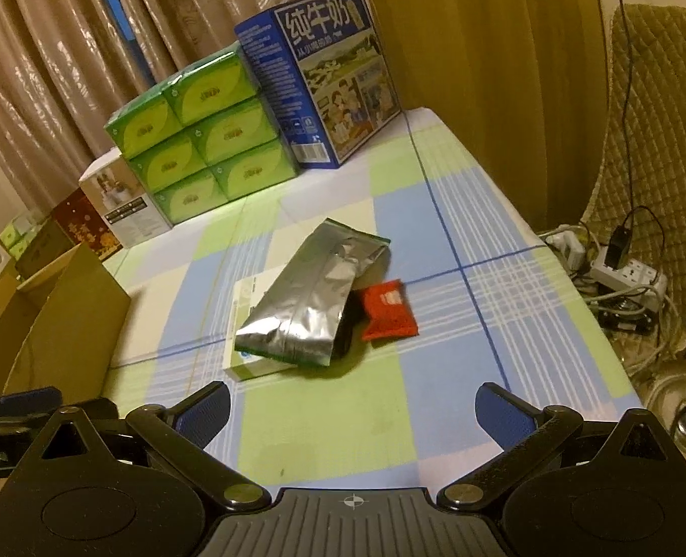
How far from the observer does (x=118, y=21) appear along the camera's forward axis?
105.8 centimetres

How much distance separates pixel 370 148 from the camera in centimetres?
60.2

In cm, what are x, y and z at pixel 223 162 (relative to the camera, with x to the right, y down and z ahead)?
(-20.0, -19.5, 58.7)

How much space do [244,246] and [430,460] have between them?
1.278 feet

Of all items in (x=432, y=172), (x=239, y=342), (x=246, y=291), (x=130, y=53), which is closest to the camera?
(x=239, y=342)

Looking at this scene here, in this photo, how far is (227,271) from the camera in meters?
0.488

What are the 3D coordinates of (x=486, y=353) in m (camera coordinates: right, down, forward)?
(0.113, 0.058, 0.277)

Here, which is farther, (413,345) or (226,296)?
(226,296)

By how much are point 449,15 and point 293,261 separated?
557 millimetres

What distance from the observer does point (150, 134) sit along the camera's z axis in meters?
0.531

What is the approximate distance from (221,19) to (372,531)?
1.621 meters

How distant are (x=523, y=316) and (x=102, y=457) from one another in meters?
0.303

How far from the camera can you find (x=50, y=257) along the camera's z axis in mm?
1107

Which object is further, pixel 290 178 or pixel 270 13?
pixel 290 178

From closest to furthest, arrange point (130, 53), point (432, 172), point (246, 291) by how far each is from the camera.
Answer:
point (246, 291) → point (432, 172) → point (130, 53)

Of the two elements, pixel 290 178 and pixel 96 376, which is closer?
pixel 96 376

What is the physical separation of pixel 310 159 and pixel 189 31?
1157 mm

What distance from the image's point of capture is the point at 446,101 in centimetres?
66.5

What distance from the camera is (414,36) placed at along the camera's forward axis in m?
0.578

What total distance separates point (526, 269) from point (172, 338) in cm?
40.8

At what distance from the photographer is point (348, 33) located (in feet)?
1.739

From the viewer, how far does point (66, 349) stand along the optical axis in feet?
1.196

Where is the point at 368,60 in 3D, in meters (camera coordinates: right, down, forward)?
(0.043, -0.383, 0.580)
